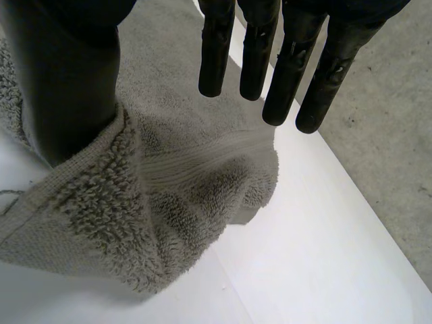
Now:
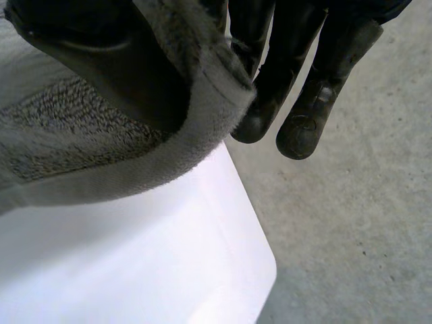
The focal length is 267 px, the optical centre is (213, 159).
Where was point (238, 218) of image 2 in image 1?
[387, 246]
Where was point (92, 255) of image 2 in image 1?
[318, 290]
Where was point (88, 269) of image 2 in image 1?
[322, 308]
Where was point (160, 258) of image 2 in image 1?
[362, 293]
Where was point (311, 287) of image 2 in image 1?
out of view
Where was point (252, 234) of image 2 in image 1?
[404, 265]
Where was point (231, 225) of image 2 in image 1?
[386, 253]
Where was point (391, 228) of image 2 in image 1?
out of view
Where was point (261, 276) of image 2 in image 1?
out of view
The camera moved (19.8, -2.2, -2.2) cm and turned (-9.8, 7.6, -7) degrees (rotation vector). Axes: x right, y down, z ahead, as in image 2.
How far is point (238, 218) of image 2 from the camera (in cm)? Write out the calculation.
Same point in image 1: (387, 246)
Lens distortion: small
With the camera's turn undone = (387, 246) rotated by (9.8, -7.6, 7) degrees = (327, 210)
Shift in x = 327 − 238 = 89 px
Pixels from centre = 327 − 213 = 114 px
Depth = (focal length × move right − pixels from centre × move ahead) ÷ shift = (267 × 19.8 − 114 × (-2.2)) ÷ 89 = (5286.6 − (-250.8)) ÷ 89 = 5537.4 ÷ 89 = 62.2 cm
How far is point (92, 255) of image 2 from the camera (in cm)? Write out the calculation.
Same point in image 1: (318, 290)
Lens distortion: small
With the camera's turn undone = (318, 290) rotated by (9.8, -7.6, 7) degrees = (261, 242)
Shift in x = 261 − 92 = 169 px
Pixels from centre = 261 − 213 = 48 px
Depth = (focal length × move right − pixels from centre × move ahead) ÷ shift = (267 × 19.8 − 48 × (-2.2)) ÷ 169 = (5286.6 − (-105.6)) ÷ 169 = 5392.2 ÷ 169 = 31.9 cm
